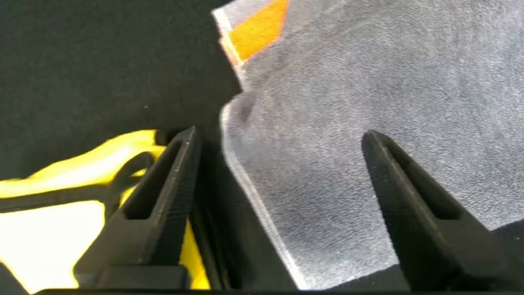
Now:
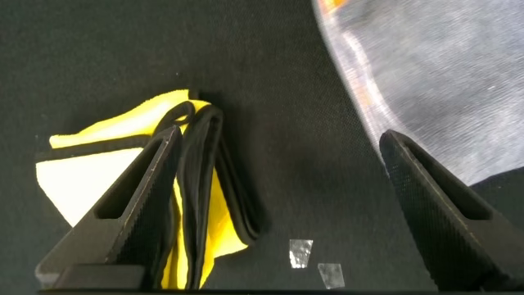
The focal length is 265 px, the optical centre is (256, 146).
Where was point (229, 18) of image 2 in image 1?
[205, 44]
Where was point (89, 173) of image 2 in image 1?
[39, 228]
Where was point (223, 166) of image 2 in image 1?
[197, 218]
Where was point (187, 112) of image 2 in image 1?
[145, 166]
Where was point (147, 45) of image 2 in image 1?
[112, 74]
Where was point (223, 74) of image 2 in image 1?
[198, 107]
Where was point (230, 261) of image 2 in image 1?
out of view
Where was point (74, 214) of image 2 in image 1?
[25, 271]
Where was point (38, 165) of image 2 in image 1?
out of view
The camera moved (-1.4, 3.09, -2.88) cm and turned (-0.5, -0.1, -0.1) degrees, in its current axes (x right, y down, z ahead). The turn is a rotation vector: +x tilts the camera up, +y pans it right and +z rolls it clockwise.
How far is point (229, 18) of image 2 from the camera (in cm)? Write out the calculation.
Match in image 1: (205, 44)
Lens distortion: small
Corrected for the turn = (205, 44) rotated by (0.5, 0.1, 0.1) degrees = (205, 41)
Shift in x = 205 - 229 = -24 px
Pixels from centre = 205 - 256 = -51 px
Depth = (focal length * move right - pixels from centre * move ahead) / shift = (265 * (-1.4) - (-51) * (-2.88)) / (-24) = (-371 - 146.88) / (-24) = -517.88 / (-24) = 21.6 cm
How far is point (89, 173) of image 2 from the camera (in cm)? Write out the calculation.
Match in image 1: (39, 228)
Lens distortion: small
Corrected for the turn = (39, 228) rotated by (0.5, 0.1, 0.1) degrees = (40, 225)
Shift in y = 225 - 173 = 52 px
Pixels from centre = 225 - 146 = 79 px
Depth = (focal length * move down - pixels from centre * move ahead) / shift = (265 * 3.09 - 79 * (-2.88)) / 52 = (818.85 - (-227.52)) / 52 = 1046.37 / 52 = 20.1 cm
